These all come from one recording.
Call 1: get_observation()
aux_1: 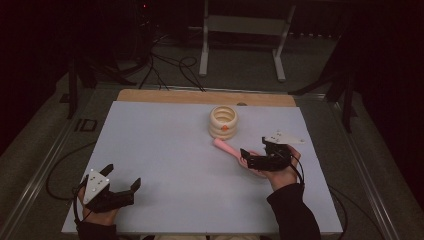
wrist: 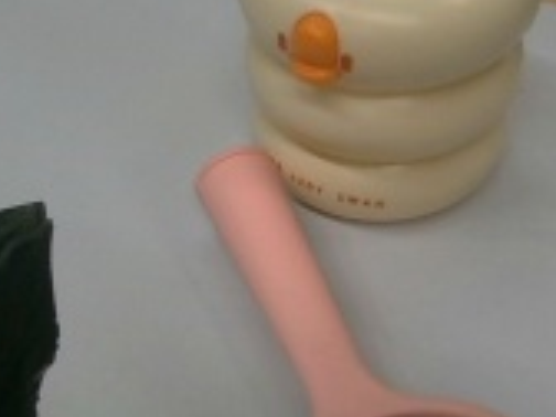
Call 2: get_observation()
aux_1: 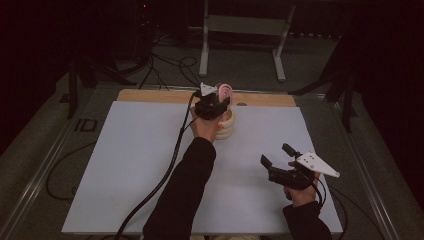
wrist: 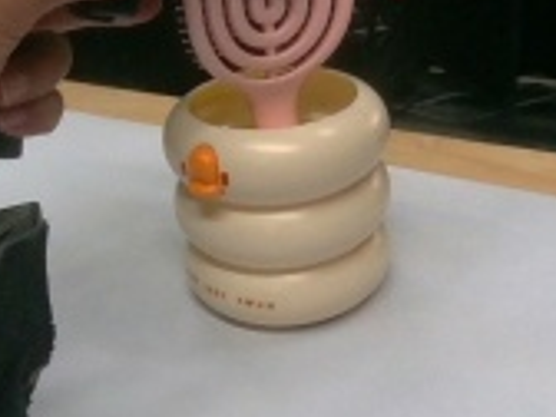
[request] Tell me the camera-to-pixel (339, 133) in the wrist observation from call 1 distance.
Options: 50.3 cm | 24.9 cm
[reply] 24.9 cm
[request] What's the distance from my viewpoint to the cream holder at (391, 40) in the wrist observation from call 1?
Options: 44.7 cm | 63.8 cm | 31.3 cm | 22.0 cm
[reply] 22.0 cm
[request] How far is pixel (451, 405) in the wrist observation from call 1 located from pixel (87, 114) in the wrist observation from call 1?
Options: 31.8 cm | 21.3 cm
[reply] 21.3 cm
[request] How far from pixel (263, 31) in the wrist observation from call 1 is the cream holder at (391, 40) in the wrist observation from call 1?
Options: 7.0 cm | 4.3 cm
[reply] 4.3 cm
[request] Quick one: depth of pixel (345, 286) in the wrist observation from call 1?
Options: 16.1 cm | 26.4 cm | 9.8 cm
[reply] 26.4 cm
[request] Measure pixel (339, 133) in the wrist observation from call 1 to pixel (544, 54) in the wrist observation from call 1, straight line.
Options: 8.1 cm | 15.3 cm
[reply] 15.3 cm
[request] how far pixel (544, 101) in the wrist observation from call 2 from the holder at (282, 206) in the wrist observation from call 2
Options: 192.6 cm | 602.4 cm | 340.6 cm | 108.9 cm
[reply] 192.6 cm
